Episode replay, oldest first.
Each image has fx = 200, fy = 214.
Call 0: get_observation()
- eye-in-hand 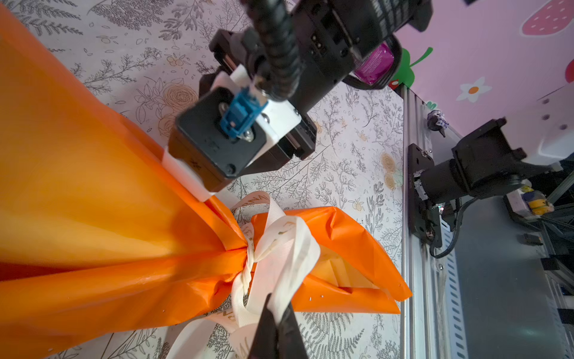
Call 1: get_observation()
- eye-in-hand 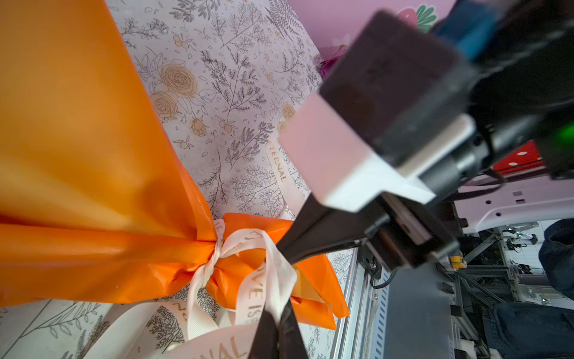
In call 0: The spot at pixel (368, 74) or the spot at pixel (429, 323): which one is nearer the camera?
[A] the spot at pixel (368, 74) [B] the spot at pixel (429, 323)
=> B
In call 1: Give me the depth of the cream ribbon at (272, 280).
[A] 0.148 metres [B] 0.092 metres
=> B
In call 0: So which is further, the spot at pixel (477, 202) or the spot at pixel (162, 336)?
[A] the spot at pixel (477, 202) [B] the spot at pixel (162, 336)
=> A
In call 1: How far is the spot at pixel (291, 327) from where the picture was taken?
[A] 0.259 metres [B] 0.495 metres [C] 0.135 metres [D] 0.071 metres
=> D
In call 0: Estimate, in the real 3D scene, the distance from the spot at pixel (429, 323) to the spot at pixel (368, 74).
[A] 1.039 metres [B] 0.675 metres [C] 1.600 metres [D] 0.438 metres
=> D
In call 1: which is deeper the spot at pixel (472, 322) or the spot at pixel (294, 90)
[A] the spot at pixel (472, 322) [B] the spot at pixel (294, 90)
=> A
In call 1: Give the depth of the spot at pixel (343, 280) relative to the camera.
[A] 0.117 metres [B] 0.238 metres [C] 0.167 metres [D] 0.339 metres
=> D
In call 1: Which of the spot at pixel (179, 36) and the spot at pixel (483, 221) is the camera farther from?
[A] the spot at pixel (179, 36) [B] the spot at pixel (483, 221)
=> B
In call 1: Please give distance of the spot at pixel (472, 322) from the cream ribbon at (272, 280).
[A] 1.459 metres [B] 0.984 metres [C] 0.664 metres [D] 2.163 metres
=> B
